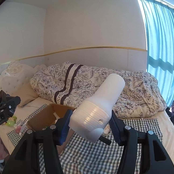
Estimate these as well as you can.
[request] How far does the white ribbed bottle at (97, 111) lie from the point of view of this shot? I need it in cm.
[reply] The white ribbed bottle at (97, 111) is at a depth of 8.6 centimetres.
[request] Which is nearest the camera out of the spot at (100, 32) and the spot at (141, 41)?
[reply] In the depth comparison of the spot at (100, 32) and the spot at (141, 41), the closer one is the spot at (141, 41).
[request] Depth estimate for the spot at (21, 82), please. I need it in cm.
[reply] Seen from the camera, the spot at (21, 82) lies at a depth of 109.7 centimetres.
[request] dist the spot at (87, 40) to the white ribbed bottle at (97, 111)? I need it in cm.
[reply] From the spot at (87, 40) to the white ribbed bottle at (97, 111) it is 142.0 centimetres.
[request] Does the spot at (87, 40) lie beyond 80 centimetres of the camera?
[reply] Yes.
[request] Is the spot at (85, 29) further back in the scene than the spot at (51, 53)?
[reply] No.
[request] What depth would a depth sensor at the camera report for the spot at (42, 53)? I need it in cm.
[reply] The distance from the camera to the spot at (42, 53) is 161.0 centimetres.
